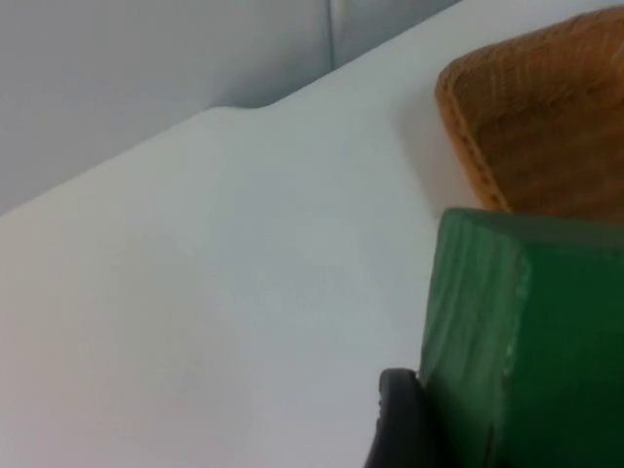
Roughly how far is pixel (159, 103) from pixel (251, 259) in the actual scene? (in centimeters) Answer in JSON. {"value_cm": 16.0}
Roughly how far is the green cube at (526, 341) from pixel (187, 83) in the actual scene? (in centimeters) Answer in JSON. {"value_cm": 48.7}
Roughly how far is pixel (181, 22) from pixel (288, 91) in the actual scene? (in centimeters) Answer in JSON. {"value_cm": 15.7}
Roughly how far is pixel (261, 415) from pixel (32, 424) in the actual scene? (in centimeters) Answer in JSON. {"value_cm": 17.5}
Which sits closer to the camera, the green cube at (526, 341) or pixel (159, 103), in this frame? Answer in JSON. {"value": "green cube at (526, 341)"}
Depth estimate for pixel (187, 83), please. (in centimeters) Answer in JSON. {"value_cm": 51.8}
How far into the scene is pixel (261, 415), counting from the camera? (in centimeters) Answer in JSON. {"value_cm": 44.8}
